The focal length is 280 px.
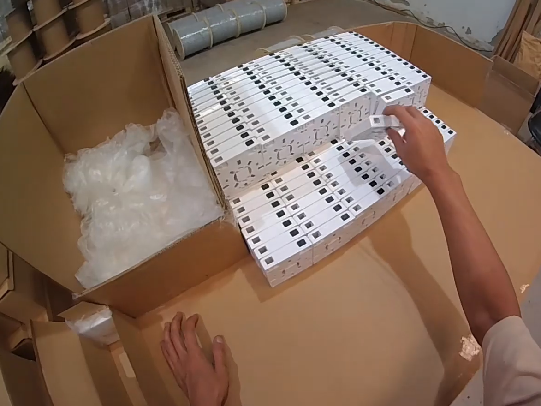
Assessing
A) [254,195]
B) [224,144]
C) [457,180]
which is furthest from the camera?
[254,195]

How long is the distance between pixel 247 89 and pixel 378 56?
0.337 meters

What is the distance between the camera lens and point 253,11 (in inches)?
102.17

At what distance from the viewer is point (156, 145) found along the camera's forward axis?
56.8cm

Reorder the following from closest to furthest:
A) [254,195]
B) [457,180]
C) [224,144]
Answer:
[457,180] < [224,144] < [254,195]

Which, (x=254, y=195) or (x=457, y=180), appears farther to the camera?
(x=254, y=195)

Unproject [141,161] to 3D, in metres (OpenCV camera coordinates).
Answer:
(-0.252, -0.072, 0.502)

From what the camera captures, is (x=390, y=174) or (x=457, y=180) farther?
(x=390, y=174)

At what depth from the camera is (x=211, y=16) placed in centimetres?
248.8

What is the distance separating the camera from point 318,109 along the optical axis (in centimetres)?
48.7

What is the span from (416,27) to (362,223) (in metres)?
0.723

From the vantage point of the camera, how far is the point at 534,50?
4.670 ft

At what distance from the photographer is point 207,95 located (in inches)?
21.02

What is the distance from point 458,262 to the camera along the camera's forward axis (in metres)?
0.329

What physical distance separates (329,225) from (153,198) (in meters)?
0.316

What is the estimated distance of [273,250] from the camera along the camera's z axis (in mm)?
435

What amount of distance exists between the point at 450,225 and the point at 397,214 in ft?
0.655

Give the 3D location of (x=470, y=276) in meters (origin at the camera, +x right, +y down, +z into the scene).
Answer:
(0.265, 0.109, 0.307)

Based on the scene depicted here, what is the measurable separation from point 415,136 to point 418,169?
1.96 inches

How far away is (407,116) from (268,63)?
0.356 meters

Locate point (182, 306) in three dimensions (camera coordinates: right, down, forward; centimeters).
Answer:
(-17.2, 19.2, 49.1)

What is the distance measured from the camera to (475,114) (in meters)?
0.698
